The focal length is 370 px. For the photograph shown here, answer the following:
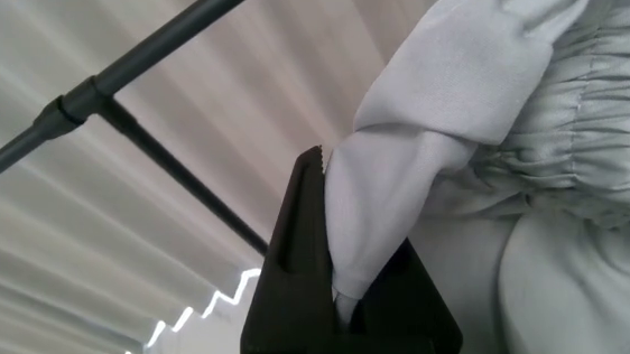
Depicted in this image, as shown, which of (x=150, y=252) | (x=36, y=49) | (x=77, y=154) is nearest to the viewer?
(x=36, y=49)

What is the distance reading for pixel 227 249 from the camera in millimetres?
1466

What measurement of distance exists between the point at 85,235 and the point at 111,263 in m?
0.16

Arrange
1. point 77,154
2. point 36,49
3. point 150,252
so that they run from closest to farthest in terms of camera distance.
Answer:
point 36,49, point 77,154, point 150,252

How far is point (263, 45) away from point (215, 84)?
0.18m

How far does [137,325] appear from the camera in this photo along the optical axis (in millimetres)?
1553

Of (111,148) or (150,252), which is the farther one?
(150,252)

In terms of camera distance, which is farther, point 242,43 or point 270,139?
point 270,139

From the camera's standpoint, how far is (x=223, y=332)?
1.48 meters

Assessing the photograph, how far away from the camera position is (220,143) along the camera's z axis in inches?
45.50

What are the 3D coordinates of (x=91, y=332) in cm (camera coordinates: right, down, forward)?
(-95.3, 66.2, 149.0)

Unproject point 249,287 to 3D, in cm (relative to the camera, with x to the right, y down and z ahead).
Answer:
(-28.2, 46.9, 153.7)

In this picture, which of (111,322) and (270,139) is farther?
(111,322)

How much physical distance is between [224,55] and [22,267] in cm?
106.0

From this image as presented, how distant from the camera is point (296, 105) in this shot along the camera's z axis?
1128mm

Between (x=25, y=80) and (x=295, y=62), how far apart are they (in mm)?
715

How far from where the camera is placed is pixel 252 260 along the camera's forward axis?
151.8 cm

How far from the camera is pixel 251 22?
37.07 inches

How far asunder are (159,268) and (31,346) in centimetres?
69.0

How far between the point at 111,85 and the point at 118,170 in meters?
0.89

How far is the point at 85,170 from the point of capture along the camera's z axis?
1.10 metres

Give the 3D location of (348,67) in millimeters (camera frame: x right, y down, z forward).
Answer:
(97, -328, 1081)

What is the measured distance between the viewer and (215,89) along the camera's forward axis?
3.410 feet
